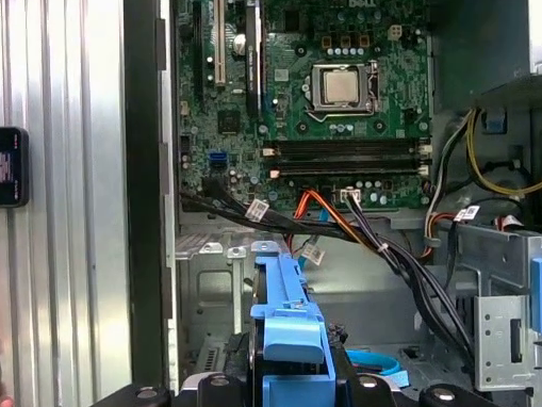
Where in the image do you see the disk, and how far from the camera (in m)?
(290, 326), 0.124 m

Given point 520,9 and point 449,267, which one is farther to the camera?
point 449,267

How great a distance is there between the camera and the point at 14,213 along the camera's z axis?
41.5 cm

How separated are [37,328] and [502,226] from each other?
1.462 ft

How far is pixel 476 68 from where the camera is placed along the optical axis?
1.107 ft

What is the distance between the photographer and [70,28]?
409 mm

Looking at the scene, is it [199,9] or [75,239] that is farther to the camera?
[75,239]

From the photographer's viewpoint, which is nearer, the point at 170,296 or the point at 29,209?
the point at 170,296

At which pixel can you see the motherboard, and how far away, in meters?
[292,64], 0.402 meters

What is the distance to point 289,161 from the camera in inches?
15.64

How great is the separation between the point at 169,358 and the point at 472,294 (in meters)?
0.311

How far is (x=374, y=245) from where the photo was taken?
1.173ft

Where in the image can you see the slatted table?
[56,246]

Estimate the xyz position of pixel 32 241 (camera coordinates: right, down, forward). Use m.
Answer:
(-0.240, 0.038, 0.416)

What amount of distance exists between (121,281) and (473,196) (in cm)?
35.9

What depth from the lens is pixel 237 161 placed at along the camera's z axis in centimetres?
40.3

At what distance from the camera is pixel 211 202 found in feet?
1.180

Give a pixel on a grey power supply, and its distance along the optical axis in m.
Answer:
[526,0], 0.271 m

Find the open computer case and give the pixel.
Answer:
(145, 140)

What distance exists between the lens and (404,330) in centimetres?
43.5

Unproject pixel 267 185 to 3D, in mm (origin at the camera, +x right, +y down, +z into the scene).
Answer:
(-3, -17, 404)

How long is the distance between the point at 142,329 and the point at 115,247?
0.189 metres
